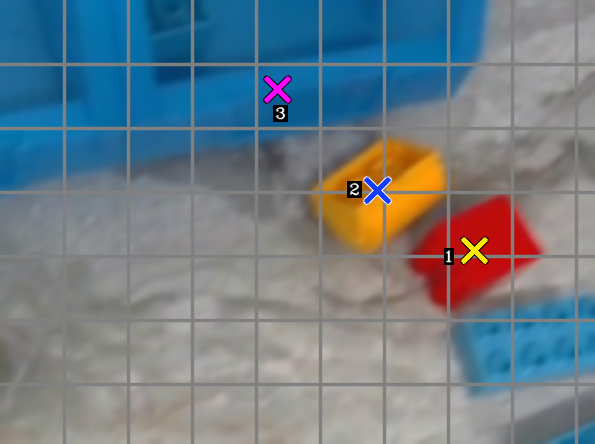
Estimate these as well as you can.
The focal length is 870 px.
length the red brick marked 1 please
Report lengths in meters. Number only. 0.048
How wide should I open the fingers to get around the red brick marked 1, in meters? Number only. 0.033
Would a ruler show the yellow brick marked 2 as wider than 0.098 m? no
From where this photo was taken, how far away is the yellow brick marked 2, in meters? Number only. 0.361
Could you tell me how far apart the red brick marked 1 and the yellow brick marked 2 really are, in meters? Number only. 0.047
